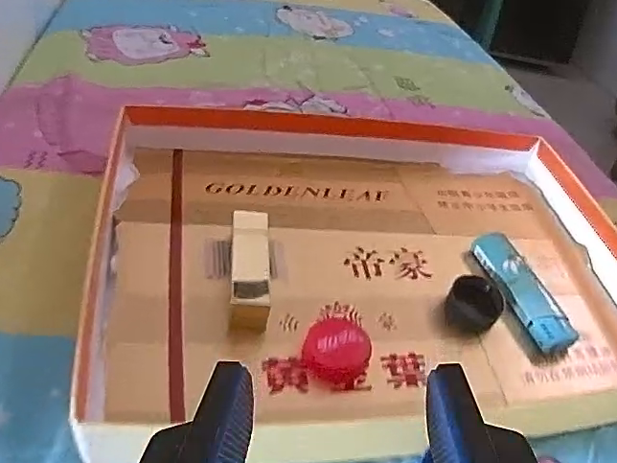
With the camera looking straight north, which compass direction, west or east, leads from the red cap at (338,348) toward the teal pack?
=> east
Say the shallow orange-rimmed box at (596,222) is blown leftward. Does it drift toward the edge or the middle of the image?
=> the middle
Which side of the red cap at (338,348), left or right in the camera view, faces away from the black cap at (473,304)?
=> left
